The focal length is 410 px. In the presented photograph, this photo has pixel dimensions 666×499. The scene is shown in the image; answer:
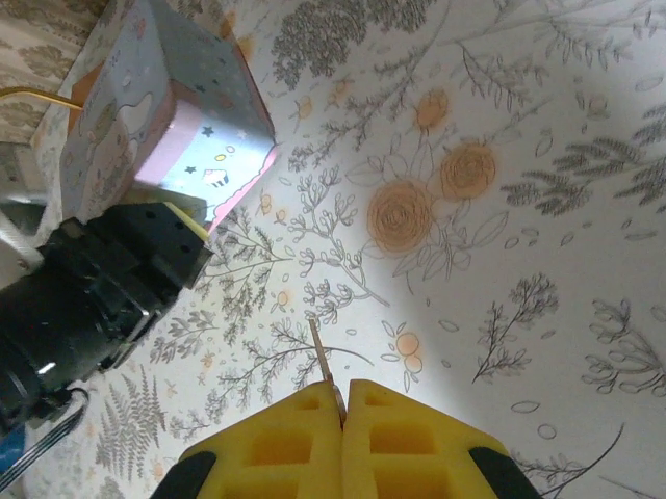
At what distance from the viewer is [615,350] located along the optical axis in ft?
0.49

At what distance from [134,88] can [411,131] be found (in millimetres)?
175

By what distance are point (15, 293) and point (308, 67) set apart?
20.7cm

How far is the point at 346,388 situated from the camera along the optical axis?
0.23 m

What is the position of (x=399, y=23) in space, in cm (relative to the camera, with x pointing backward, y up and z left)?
(-22.3, 12.5, -3.5)

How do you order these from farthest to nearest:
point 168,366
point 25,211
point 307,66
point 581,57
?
point 168,366, point 307,66, point 25,211, point 581,57

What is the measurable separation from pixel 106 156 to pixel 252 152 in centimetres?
10.2

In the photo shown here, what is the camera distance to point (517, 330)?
6.72 inches

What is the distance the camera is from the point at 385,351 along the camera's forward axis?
0.694 feet

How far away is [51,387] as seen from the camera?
0.574 ft

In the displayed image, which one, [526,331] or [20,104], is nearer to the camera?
[526,331]

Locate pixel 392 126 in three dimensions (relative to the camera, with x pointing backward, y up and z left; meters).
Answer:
(-0.220, 0.067, -0.031)

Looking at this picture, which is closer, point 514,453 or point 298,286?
point 514,453

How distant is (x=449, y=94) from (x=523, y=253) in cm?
8.7

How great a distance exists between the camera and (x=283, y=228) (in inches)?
10.61

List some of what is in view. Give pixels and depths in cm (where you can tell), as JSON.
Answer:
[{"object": "key", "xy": [322, 357]}, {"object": "tin box", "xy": [167, 115], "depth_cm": 21.8}]

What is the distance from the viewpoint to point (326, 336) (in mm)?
238

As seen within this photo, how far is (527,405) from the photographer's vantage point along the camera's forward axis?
0.17 metres
